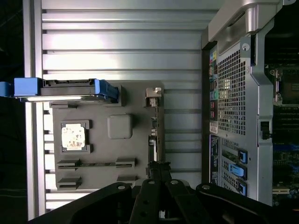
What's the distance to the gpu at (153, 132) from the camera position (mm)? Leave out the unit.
294
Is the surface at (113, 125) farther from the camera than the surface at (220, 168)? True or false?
false
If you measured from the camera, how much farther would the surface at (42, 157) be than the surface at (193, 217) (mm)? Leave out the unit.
293
